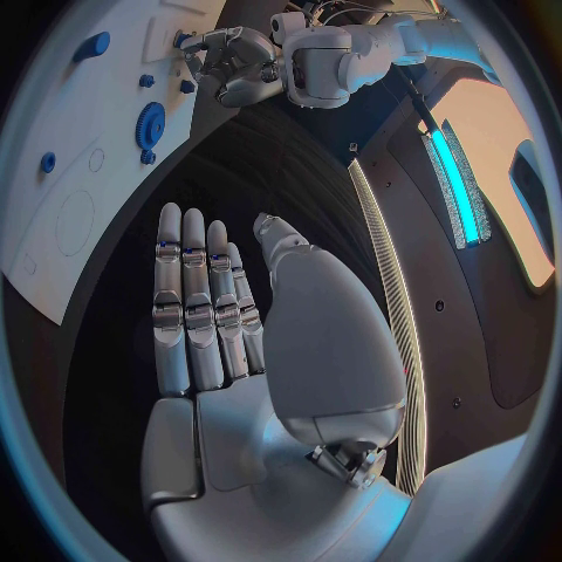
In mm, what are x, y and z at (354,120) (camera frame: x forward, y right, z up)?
(2018, 1356, 2254)

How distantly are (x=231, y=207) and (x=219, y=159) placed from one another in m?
0.286

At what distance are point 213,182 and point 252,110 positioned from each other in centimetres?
132.6

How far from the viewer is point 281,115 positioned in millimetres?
1844

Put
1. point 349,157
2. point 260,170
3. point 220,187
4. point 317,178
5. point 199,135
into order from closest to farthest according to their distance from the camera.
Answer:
1. point 199,135
2. point 220,187
3. point 260,170
4. point 317,178
5. point 349,157

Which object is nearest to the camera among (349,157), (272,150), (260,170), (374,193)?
(260,170)

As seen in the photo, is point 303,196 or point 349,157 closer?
point 303,196

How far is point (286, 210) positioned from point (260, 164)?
1.047 ft

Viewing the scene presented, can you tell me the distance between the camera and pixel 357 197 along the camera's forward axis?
205.8 centimetres

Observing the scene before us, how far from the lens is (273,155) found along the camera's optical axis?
1041mm

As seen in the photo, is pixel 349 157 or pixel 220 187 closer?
pixel 220 187

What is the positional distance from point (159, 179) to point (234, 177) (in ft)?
1.601

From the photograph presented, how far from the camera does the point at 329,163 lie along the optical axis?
6.374 ft

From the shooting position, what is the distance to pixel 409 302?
1.063 meters

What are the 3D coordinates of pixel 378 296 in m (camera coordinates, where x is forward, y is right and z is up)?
(1.184, 0.872, -0.110)

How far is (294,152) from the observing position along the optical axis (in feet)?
4.319

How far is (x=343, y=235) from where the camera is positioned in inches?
44.90

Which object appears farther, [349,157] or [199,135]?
[349,157]

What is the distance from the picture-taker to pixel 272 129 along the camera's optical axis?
132.4cm

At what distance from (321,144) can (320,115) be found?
0.447 metres

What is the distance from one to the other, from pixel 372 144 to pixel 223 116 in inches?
111.48

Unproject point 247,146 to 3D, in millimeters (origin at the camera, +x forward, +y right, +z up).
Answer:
(894, -192, 710)

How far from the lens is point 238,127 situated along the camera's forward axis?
964mm
